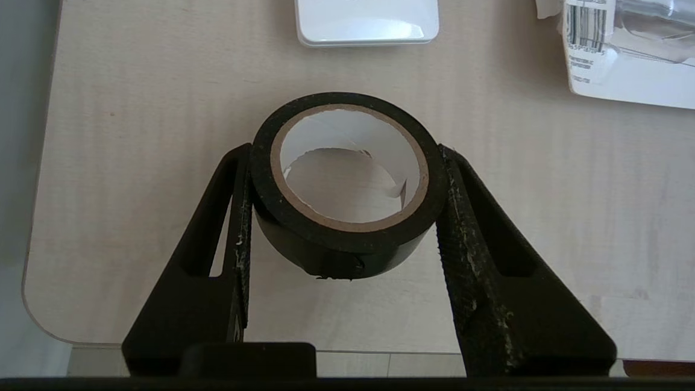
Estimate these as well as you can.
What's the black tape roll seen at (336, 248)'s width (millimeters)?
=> 51mm, roughly.
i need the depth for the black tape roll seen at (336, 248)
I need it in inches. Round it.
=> I'd say 4in.
